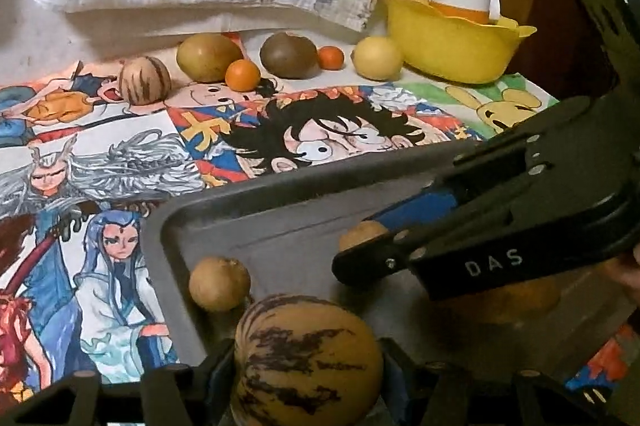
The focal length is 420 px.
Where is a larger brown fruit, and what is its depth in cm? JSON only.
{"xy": [206, 55], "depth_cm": 38.6}
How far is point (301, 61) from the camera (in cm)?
42.5
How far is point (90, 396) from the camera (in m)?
0.080
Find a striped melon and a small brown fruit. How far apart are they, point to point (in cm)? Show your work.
Striped melon: pixel (309, 363), depth ≈ 11.3 cm
Small brown fruit: pixel (218, 282), depth ≈ 18.9 cm
Offset across the image ≈ 4.4 cm
Depth offset = 18.9 − 11.3 = 7.6 cm
Total distance = √(offset across the image² + depth offset²) = √(4.4² + 7.6²) = 8.8 cm
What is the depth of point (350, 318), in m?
0.130
